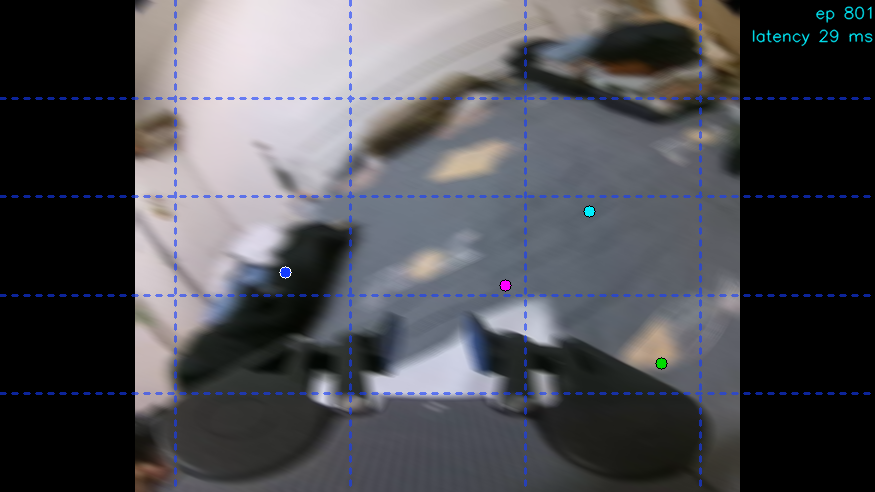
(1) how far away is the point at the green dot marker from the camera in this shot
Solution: 0.151 metres
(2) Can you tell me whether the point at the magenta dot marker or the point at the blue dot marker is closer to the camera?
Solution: the point at the magenta dot marker
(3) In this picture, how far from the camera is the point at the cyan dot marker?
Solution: 0.312 metres
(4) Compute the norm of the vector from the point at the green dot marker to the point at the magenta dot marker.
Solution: 0.191 metres
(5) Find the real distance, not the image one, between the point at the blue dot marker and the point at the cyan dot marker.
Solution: 0.527 metres
